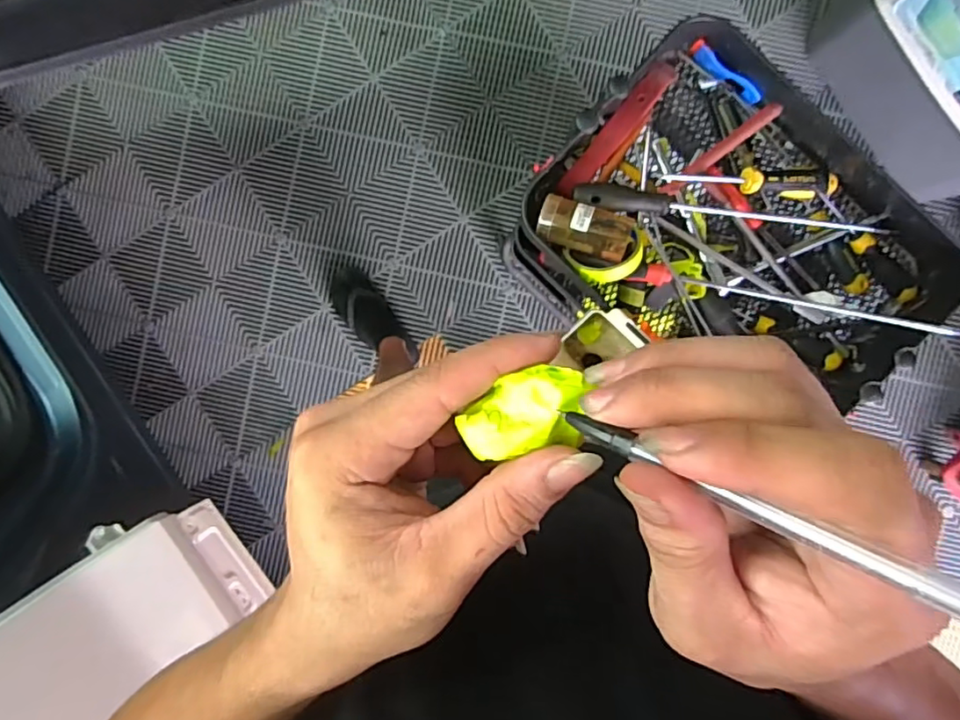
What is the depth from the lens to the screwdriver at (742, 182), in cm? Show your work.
Edge pixels: (660, 182), (840, 185)
Actual size parallel to the image plane ≈ 20.4 cm
Size in the image = sqrt((840 - 660)^2 + (185 - 182)^2) = 180 px
Focal length ≈ 590 px
Distance from the camera = focal length * actual size / size in the image = 590 * 20.4 / 180 = 66.9 cm
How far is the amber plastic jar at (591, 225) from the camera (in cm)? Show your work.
Edge pixels: (538, 215), (633, 246)
Actual size parallel to the image plane ≈ 10.9 cm
Size in the image = sqrt((633 - 538)^2 + (246 - 215)^2) = 100 px
Distance from the camera = focal length * actual size / size in the image = 590 * 10.9 / 100 = 64.3 cm
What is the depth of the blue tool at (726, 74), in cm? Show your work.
Edge pixels: (690, 47), (760, 103)
Actual size parallel to the image plane ≈ 10.4 cm
Size in the image = sqrt((760 - 690)^2 + (103 - 47)^2) = 90 px
Distance from the camera = focal length * actual size / size in the image = 590 * 10.4 / 90 = 68.2 cm
